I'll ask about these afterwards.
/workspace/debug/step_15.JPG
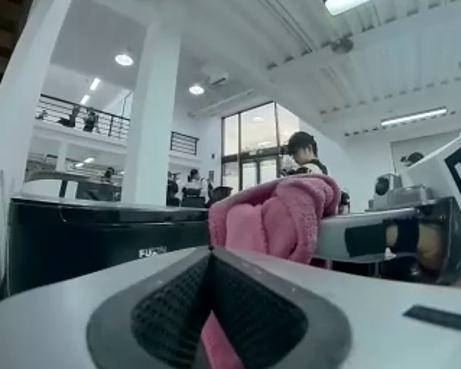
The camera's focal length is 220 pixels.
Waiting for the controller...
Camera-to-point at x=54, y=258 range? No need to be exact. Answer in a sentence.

In this image, the depth of the point at x=54, y=258 is roughly 0.24 m.

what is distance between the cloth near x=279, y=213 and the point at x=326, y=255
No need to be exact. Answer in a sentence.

The segment joining the cloth near x=279, y=213 and the point at x=326, y=255 has a length of 0.05 m.

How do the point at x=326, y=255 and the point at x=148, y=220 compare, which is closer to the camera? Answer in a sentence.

Of the point at x=326, y=255 and the point at x=148, y=220, the lower depth value goes to the point at x=326, y=255.

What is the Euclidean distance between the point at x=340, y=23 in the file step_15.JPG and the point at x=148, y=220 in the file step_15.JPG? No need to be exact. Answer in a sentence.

A string stretched from the point at x=340, y=23 in the file step_15.JPG to the point at x=148, y=220 in the file step_15.JPG would measure 2.49 m.

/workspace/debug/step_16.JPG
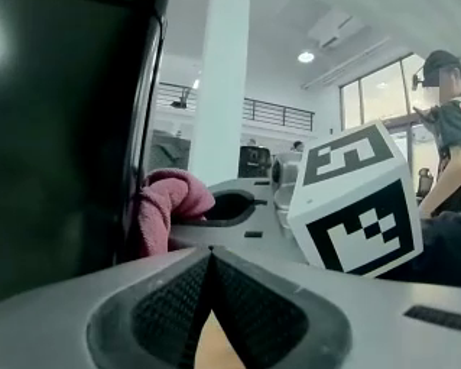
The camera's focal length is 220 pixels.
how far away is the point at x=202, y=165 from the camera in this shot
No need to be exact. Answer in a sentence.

From where the picture was taken, the point at x=202, y=165 is about 0.98 m away.

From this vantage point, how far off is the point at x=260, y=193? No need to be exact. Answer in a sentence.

The distance from the camera to the point at x=260, y=193 is 0.19 m.

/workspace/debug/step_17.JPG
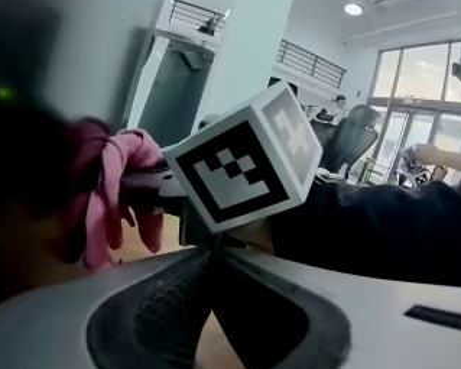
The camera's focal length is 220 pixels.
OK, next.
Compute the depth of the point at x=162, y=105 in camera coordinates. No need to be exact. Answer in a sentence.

From the viewpoint of this photo, the point at x=162, y=105 is 1.13 m away.

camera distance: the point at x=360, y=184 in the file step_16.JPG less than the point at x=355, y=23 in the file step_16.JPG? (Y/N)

Y

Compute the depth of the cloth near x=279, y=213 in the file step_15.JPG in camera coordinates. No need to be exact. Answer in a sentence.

The camera's distance to the cloth near x=279, y=213 in the file step_15.JPG comes out to 0.14 m.

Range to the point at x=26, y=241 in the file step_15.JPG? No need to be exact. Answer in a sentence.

The distance from the camera to the point at x=26, y=241 in the file step_15.JPG is 0.22 m.

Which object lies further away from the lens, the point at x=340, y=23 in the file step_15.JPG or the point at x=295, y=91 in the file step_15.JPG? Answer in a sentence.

Seen from the camera, of the point at x=340, y=23 in the file step_15.JPG and the point at x=295, y=91 in the file step_15.JPG the further one is the point at x=295, y=91 in the file step_15.JPG.

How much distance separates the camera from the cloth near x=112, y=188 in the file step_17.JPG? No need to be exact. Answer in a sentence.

The distance between the lens and the cloth near x=112, y=188 in the file step_17.JPG is 0.18 m.

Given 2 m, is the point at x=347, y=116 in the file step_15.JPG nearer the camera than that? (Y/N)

N

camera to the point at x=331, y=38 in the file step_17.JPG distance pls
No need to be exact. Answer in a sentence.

The distance from the camera to the point at x=331, y=38 in the file step_17.JPG is 5.93 m.

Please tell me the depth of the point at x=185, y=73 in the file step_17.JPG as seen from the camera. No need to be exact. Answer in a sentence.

The point at x=185, y=73 in the file step_17.JPG has a depth from the camera of 1.09 m.

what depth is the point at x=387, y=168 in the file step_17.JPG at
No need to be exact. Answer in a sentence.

Relative to the camera, the point at x=387, y=168 in the file step_17.JPG sits at a depth of 5.39 m.

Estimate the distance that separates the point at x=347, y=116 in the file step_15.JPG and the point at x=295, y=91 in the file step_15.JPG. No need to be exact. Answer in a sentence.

The distance of the point at x=347, y=116 in the file step_15.JPG from the point at x=295, y=91 in the file step_15.JPG is about 1.39 m.

